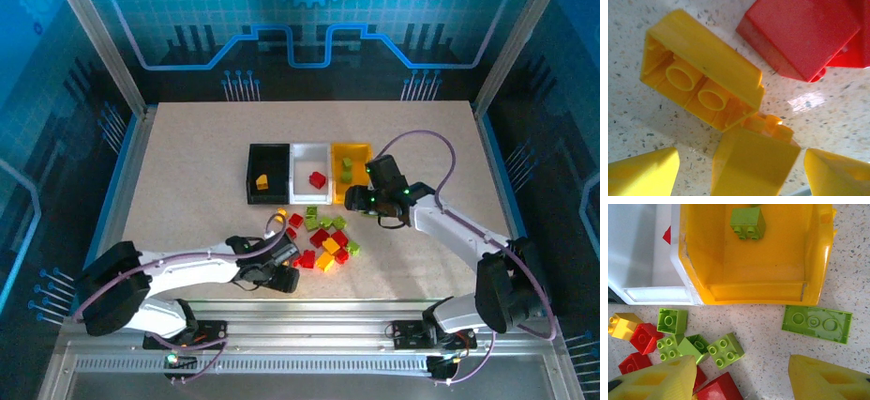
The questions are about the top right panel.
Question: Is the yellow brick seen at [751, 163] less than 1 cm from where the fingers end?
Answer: No

